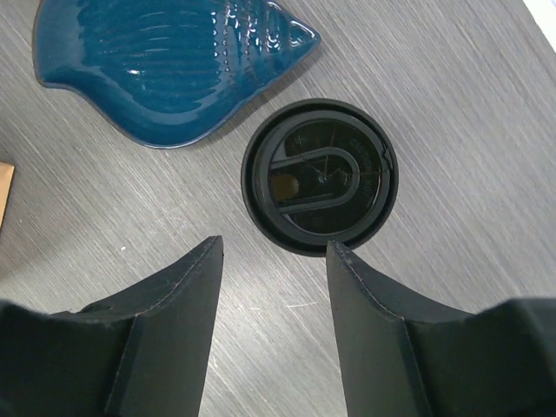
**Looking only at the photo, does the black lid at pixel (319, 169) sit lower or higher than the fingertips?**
In the photo, the black lid at pixel (319, 169) appears higher than the fingertips.

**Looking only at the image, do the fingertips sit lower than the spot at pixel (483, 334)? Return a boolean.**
False.

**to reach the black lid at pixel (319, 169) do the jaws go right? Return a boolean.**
true

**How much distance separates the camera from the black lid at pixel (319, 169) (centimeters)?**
Estimated at 18.0 centimetres.

